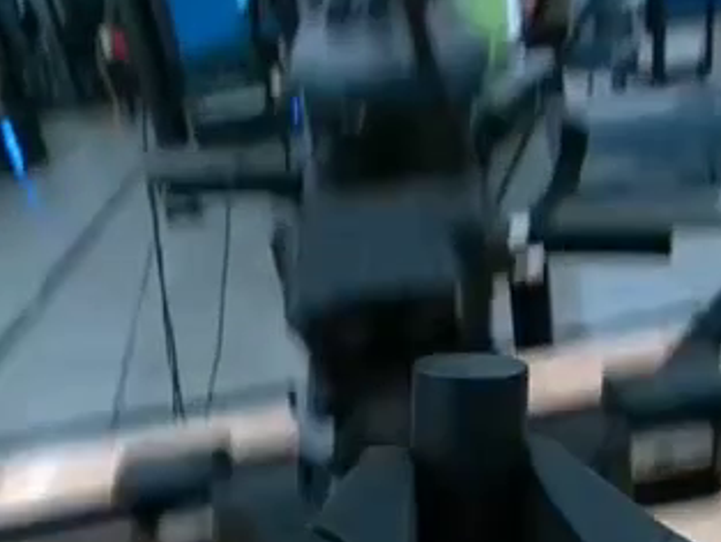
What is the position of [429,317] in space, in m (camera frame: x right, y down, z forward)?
(0.019, 0.013, 0.200)

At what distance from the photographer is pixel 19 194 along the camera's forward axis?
5.309 metres

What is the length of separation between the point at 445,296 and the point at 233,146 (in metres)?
0.849

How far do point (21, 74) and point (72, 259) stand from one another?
1983 mm

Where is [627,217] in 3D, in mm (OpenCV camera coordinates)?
(275, -54, 758)

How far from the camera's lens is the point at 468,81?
0.239m

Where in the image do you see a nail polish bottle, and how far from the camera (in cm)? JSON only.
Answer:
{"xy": [471, 455], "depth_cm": 9.1}

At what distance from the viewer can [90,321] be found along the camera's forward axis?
3123 millimetres

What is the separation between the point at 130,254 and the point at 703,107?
11.063ft

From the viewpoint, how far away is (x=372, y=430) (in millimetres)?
213

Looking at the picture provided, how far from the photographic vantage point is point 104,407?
2447 mm

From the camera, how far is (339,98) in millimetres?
234

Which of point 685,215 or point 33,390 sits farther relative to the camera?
point 33,390

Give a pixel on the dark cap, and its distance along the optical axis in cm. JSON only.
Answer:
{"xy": [471, 402], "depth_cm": 9.2}

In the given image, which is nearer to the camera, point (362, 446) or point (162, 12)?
point (362, 446)

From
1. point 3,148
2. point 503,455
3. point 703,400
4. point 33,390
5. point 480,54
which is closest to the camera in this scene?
point 503,455

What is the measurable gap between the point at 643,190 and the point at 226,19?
1.713 feet

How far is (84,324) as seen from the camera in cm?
311.2

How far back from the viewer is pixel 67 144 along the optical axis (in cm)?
566.1
